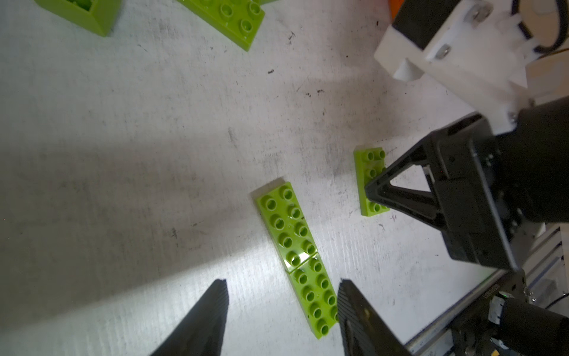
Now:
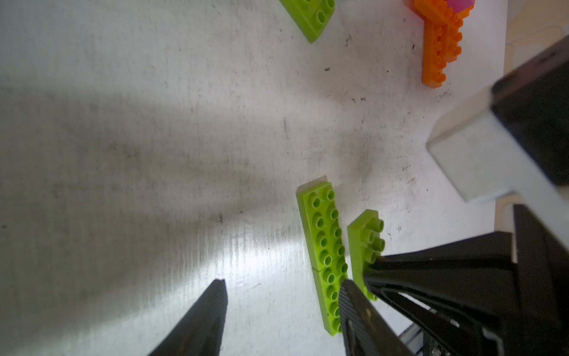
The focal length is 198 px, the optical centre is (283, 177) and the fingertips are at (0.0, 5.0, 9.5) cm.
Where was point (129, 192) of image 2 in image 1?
[83, 221]
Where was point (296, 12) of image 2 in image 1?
[222, 28]
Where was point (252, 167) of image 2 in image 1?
[200, 181]
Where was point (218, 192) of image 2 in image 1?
[168, 209]
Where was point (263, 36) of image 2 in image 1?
[193, 58]
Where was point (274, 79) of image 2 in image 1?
[212, 94]
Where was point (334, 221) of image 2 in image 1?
[298, 220]
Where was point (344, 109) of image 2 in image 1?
[298, 106]
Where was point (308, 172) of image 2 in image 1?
[265, 175]
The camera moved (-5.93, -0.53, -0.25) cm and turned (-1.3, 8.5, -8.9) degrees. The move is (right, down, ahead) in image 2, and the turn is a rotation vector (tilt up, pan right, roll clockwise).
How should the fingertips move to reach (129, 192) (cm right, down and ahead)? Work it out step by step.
Match in image 1: (83, 221)
Lens distortion: small
Corrected for the turn = (83, 221) rotated by (1.3, -8.5, 8.9) degrees = (8, 184)
Disparity in x = 8 - 129 = -121 px
Pixels from centre = 8 - 283 = -275 px
Depth = (focal length × move right - pixels from centre × move ahead) / disparity = (198 × (-5.93) - (-275) × (-0.25)) / (-121) = (-1174.14 - 68.75) / (-121) = -1242.89 / (-121) = 10.3 cm
Right of the camera = (x - centre x) × depth / focal length = (129 - 283) × 10.3 / 198 = -8.0 cm
Down from the camera = (y - centre y) × depth / focal length = (192 - 177) × 10.3 / 198 = 0.8 cm
Offset = (right, down, depth) - fingertips = (-8.0, 0.8, 10.3) - (0.0, 5.0, 9.5) = (-8.0, -4.2, 0.8) cm
Between the fingers? no
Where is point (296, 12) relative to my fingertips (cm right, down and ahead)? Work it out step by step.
Match in image 1: (222, 28)
Lens distortion: small
Corrected for the turn = (222, 28) rotated by (1.3, -8.5, 8.9) degrees = (213, 2)
Disparity in x = 213 - 296 = -83 px
Pixels from centre = 213 - 283 = -70 px
Depth = (focal length × move right - pixels from centre × move ahead) / disparity = (198 × (-5.93) - (-70) × (-0.25)) / (-83) = (-1174.14 - 17.5) / (-83) = -1191.64 / (-83) = 14.4 cm
Right of the camera ≈ 1.0 cm
Down from the camera ≈ -11.2 cm
Offset = (right, down, depth) - fingertips = (1.0, -11.2, 14.4) - (0.0, 5.0, 9.5) = (1.0, -16.2, 4.9) cm
Between the fingers? no
